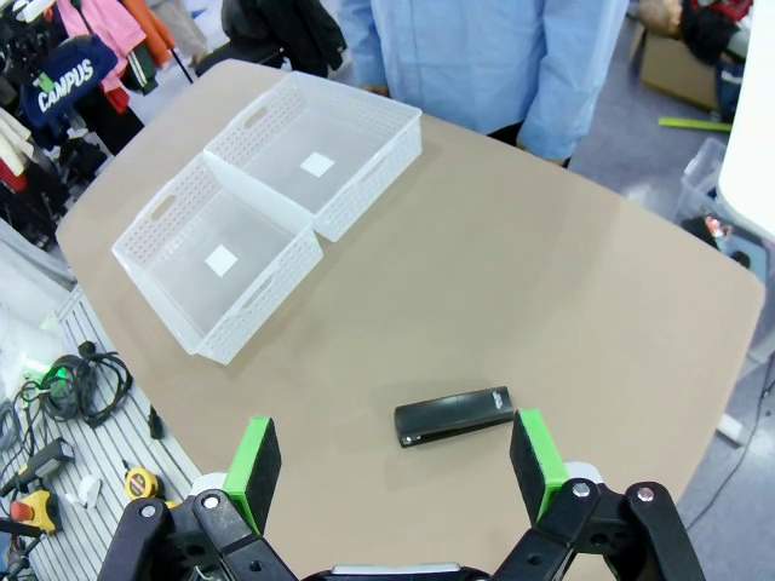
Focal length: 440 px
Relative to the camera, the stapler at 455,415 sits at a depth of 15.8 inches.
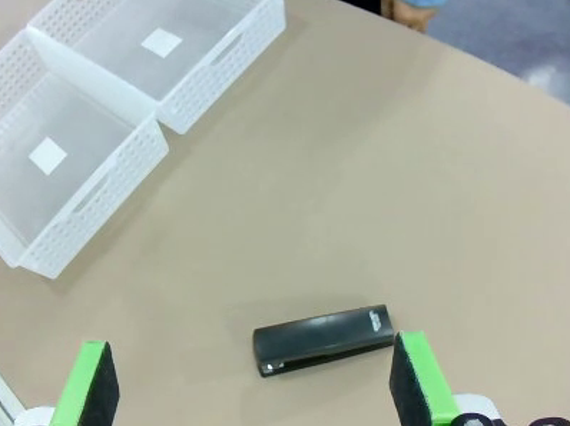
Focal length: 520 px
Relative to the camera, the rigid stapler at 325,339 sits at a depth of 15.8 inches.
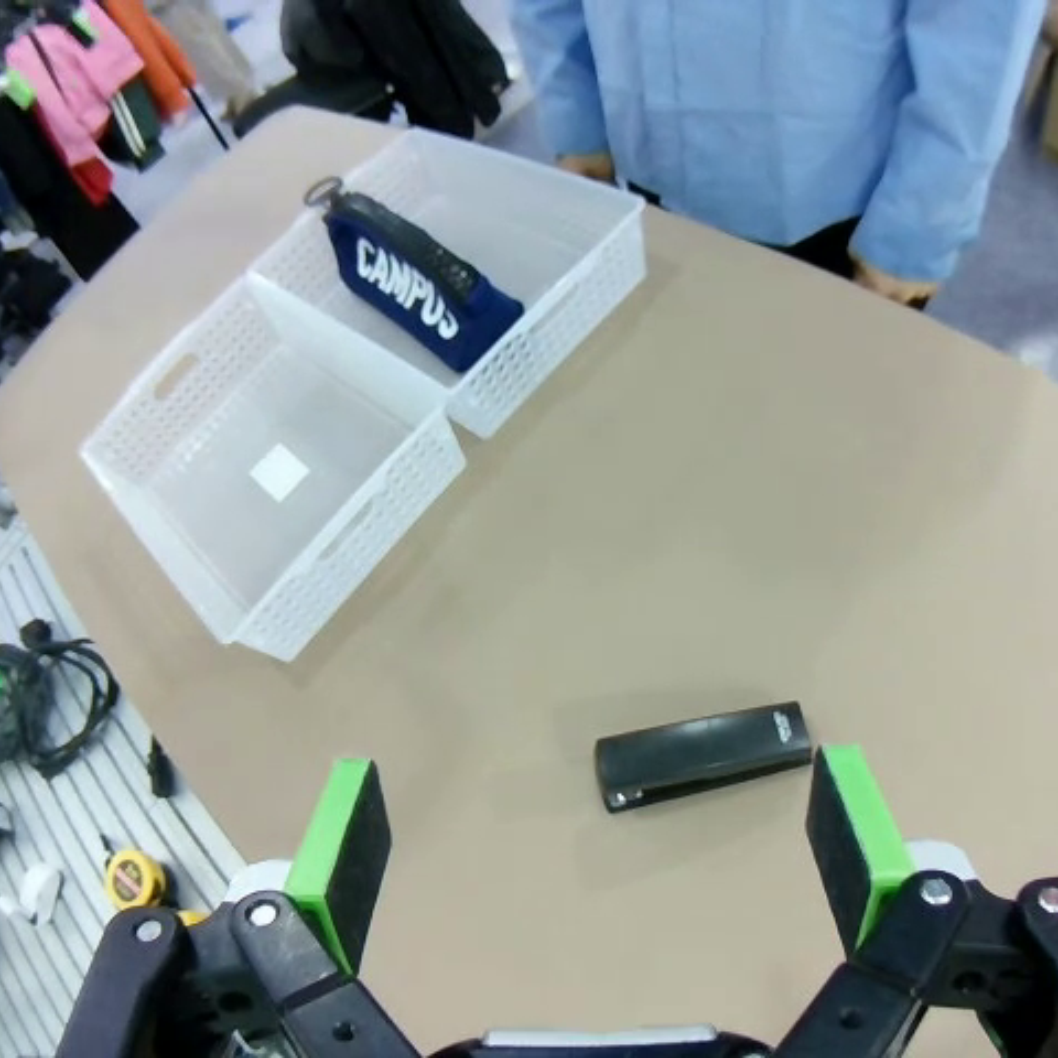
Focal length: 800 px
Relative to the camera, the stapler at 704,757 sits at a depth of 15.8 inches.
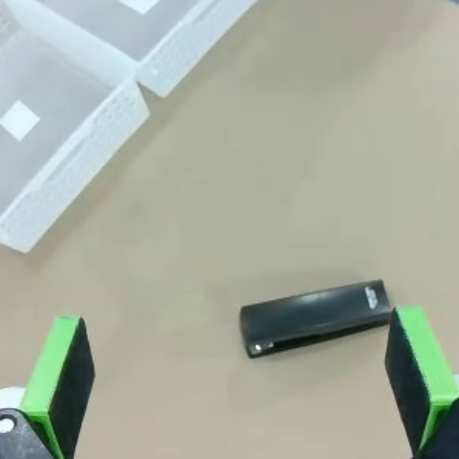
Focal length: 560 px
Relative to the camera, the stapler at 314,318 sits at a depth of 15.8 inches.
